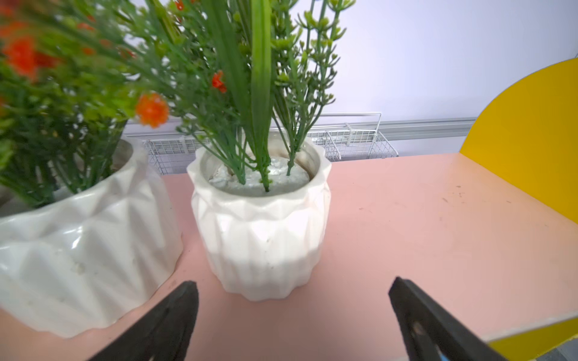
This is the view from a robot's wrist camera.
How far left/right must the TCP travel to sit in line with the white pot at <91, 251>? 97 millimetres to the left
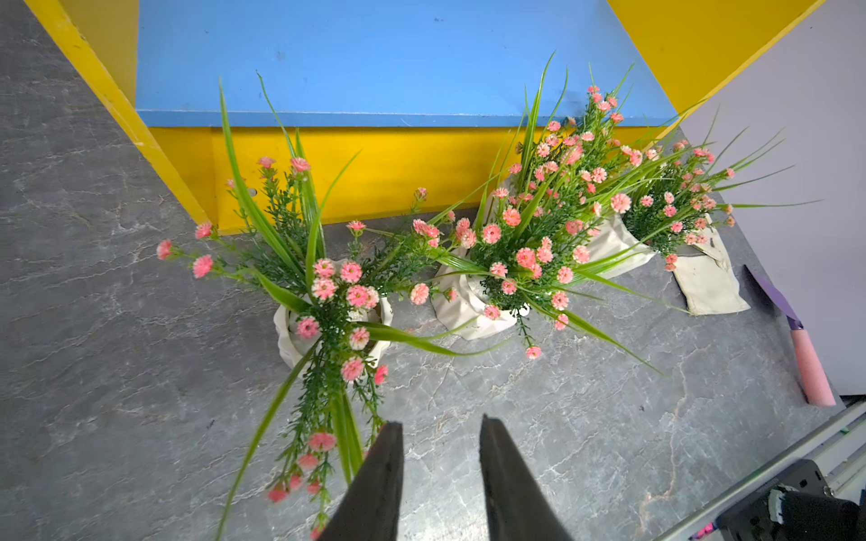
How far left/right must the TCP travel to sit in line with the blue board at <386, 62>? 40 millimetres to the left
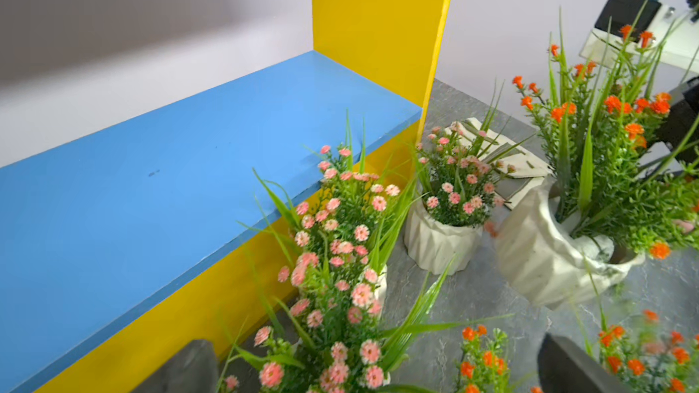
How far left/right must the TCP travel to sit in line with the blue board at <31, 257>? 238 millimetres to the left
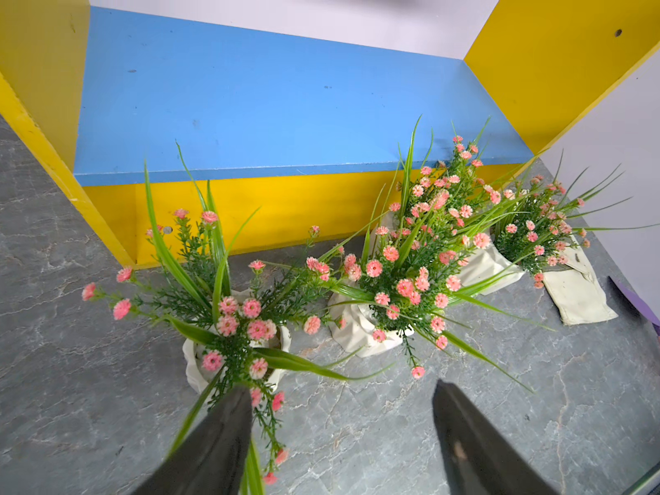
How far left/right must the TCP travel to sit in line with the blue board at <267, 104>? 70 millimetres to the left
